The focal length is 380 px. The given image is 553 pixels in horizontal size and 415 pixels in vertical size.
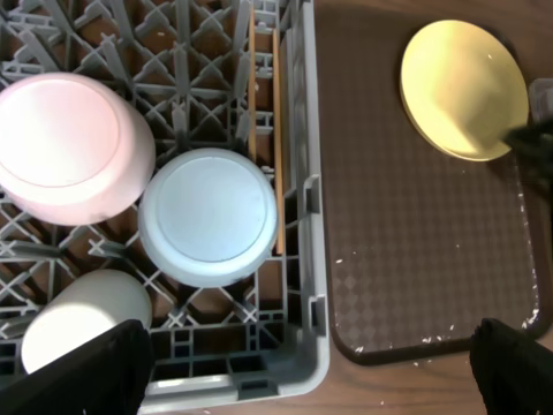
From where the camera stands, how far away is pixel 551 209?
45.8cm

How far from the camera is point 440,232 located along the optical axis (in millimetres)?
424

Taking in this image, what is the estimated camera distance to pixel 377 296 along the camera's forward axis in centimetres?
39.6

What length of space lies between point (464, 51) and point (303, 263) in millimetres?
370

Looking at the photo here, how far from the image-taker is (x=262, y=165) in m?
0.389

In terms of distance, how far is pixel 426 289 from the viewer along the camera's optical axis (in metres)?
0.409

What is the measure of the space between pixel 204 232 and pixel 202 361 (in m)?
0.134

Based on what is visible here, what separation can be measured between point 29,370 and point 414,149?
16.04 inches

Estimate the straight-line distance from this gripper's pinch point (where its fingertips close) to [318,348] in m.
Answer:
0.204

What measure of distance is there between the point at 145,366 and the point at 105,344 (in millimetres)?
21

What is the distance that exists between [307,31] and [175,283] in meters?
0.255

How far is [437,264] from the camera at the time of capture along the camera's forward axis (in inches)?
16.40

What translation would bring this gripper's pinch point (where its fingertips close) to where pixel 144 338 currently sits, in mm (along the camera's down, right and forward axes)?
(-1, -40, 2)

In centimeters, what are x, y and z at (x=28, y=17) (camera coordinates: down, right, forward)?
(-17.4, -22.7, 36.1)

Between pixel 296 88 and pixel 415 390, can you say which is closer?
pixel 296 88

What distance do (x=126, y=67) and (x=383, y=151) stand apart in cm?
27.7

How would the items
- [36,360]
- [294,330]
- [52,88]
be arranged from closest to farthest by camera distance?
[36,360] → [52,88] → [294,330]

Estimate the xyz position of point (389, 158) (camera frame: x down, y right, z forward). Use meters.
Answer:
(-0.057, 0.132, 0.426)

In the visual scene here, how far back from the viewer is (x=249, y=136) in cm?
37.7

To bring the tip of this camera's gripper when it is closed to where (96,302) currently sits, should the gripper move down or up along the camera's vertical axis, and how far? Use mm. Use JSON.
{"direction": "down", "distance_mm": 29}

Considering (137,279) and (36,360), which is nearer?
(36,360)

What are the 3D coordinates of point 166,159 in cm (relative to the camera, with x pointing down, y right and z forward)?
(-4.5, -10.4, 36.6)

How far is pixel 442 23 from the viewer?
0.452 m

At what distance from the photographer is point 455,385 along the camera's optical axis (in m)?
0.399

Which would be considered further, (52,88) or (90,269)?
(90,269)

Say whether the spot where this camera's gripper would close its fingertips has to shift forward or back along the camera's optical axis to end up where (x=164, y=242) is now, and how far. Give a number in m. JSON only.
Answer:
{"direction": "forward", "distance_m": 0.182}

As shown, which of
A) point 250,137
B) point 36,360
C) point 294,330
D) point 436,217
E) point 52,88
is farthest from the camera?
point 436,217
